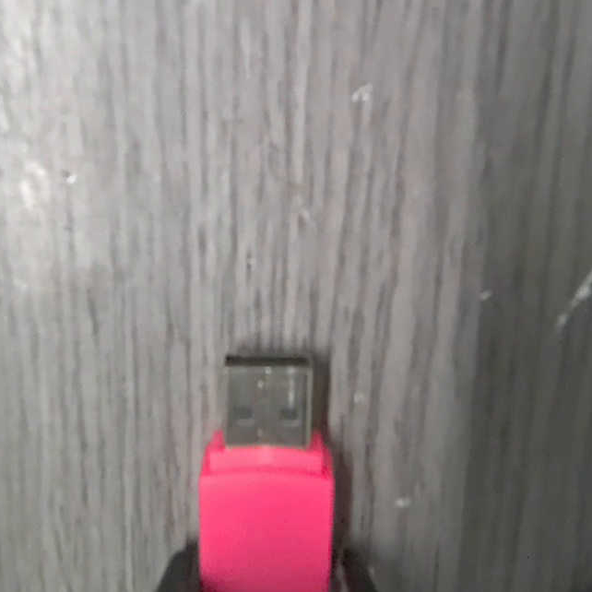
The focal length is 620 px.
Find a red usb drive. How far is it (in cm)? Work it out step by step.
Location: (266, 464)
Endpoints: (199, 541), (331, 541)
Size in the image = 331 - 199 = 132 px
True size: about 1.8 cm
Distance from the camera = focal length * true size / size in the image = 620 * 1.8 / 132 = 8.5 cm
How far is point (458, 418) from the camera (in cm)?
8.6
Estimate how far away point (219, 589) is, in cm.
8.5
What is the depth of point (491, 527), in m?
0.089
